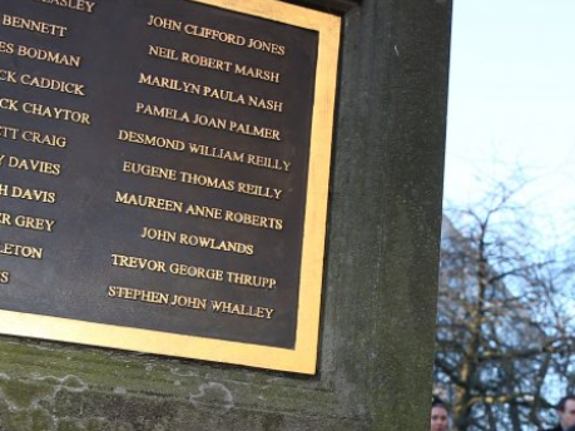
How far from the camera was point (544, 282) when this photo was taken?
28.7 m

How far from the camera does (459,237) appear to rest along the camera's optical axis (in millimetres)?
28325

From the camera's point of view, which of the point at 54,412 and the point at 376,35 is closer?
the point at 54,412

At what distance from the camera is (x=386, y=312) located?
14.9 ft

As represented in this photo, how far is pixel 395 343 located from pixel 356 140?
778mm

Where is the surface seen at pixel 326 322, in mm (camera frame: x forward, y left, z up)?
(4535, -140, -388)

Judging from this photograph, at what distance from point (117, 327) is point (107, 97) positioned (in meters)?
0.84

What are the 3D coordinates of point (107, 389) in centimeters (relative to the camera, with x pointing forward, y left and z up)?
(408, 59, -57)

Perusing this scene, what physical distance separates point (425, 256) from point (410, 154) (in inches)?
15.3

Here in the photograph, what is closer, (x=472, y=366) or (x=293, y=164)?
(x=293, y=164)

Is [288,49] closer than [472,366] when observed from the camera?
Yes

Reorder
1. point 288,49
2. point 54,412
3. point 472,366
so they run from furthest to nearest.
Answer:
point 472,366
point 288,49
point 54,412

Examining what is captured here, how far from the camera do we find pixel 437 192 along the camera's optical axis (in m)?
4.75

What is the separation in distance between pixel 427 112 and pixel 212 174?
87 cm

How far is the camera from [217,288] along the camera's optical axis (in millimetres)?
4471

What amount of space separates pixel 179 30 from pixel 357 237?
101 centimetres

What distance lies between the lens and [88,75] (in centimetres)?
445

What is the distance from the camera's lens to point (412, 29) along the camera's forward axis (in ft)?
15.9

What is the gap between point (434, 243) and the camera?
4673 mm

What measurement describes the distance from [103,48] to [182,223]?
0.70 meters

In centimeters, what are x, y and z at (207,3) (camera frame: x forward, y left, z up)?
(469, 30, 80)

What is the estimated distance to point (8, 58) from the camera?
4.35 m

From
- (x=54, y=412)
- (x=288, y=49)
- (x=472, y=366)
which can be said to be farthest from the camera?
(x=472, y=366)
